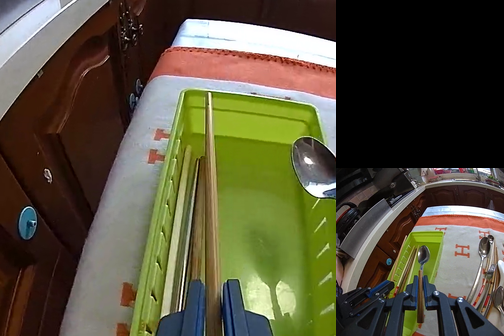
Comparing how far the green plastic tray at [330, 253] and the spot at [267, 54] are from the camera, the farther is the spot at [267, 54].
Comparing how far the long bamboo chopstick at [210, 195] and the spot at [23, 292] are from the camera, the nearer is the long bamboo chopstick at [210, 195].
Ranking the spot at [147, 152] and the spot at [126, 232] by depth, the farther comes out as the spot at [147, 152].
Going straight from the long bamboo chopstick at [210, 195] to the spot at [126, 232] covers 0.097 m.
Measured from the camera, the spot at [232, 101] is 0.254 m away.
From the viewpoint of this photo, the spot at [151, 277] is 0.160 m away.
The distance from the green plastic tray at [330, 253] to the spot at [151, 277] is 0.112 m.
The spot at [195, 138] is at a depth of 0.275 m.
